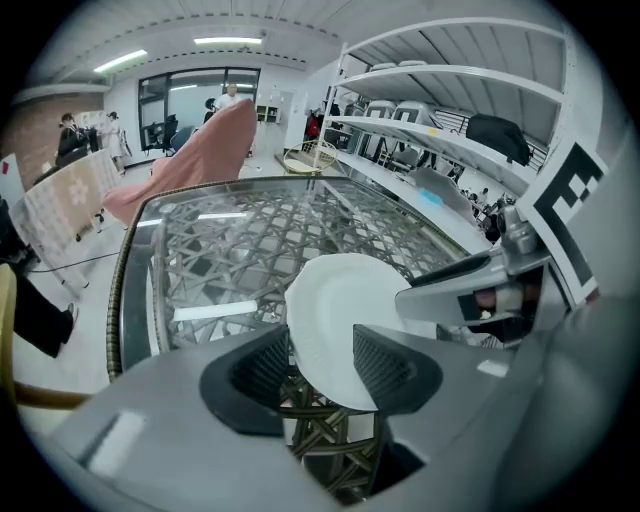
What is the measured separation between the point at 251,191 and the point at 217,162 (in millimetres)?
370

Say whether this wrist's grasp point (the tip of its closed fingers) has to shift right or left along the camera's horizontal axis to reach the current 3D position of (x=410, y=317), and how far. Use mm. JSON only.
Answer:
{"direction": "right", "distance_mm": 71}

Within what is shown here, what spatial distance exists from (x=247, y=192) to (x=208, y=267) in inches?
7.97

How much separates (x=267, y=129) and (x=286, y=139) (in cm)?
65.5

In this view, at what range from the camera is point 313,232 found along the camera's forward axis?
24.0cm

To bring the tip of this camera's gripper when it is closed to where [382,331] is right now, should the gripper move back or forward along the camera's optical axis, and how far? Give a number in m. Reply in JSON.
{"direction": "back", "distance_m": 0.034}

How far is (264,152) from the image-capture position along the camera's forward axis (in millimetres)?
4068

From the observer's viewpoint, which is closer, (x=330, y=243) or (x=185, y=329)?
(x=185, y=329)

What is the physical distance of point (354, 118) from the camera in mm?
1070

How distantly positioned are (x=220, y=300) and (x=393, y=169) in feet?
12.273

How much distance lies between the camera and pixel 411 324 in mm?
128

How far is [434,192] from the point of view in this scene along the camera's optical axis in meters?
1.177

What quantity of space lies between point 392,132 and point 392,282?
156.5cm

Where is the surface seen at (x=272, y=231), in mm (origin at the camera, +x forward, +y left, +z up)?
(218, 70, 35)

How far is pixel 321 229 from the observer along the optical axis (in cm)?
25.2

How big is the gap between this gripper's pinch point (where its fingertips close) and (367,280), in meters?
0.052

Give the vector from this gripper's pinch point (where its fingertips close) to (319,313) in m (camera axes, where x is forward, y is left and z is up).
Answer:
(0.002, 0.008, 0.008)

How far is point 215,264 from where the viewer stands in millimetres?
151

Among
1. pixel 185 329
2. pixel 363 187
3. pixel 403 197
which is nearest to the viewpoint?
pixel 185 329

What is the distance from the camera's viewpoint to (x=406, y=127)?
70.4cm

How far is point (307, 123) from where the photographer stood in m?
3.975

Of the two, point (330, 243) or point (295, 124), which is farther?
point (295, 124)

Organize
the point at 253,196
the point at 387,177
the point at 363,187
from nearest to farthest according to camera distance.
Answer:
the point at 253,196
the point at 363,187
the point at 387,177

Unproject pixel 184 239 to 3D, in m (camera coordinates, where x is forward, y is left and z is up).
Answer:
(0.161, 0.179, 0.020)

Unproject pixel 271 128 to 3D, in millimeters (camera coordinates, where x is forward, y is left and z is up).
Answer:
(3634, 1438, 3753)

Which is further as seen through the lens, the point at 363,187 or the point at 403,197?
the point at 403,197

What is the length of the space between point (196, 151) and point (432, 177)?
1.731 metres
